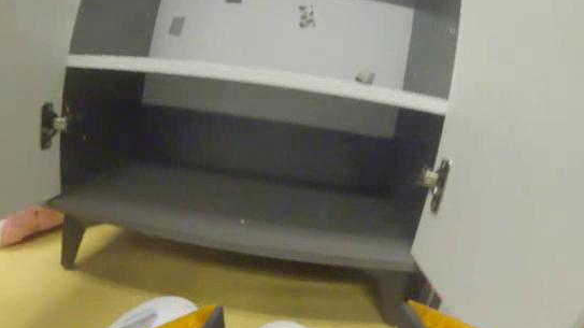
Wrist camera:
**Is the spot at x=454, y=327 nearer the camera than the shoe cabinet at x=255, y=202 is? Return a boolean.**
true

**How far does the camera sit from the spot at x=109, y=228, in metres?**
roughly 0.542 metres

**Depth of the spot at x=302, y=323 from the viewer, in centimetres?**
roughly 38.0 centimetres

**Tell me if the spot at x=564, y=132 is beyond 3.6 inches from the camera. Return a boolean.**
true

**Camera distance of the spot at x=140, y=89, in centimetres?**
roughly 58.4 centimetres

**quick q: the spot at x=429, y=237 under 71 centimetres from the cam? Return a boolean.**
true

